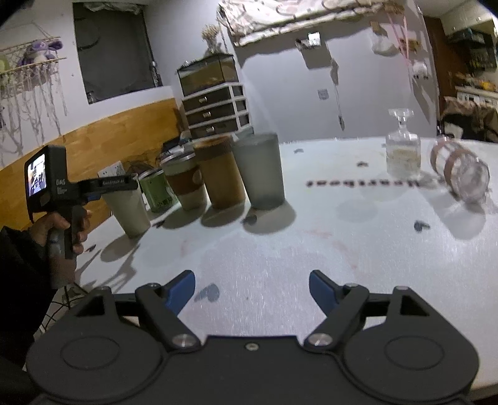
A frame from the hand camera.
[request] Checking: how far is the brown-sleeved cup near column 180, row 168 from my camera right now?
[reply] around 15.6in
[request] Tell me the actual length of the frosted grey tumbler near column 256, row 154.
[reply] around 4.9in
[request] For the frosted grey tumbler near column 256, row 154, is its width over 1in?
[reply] yep
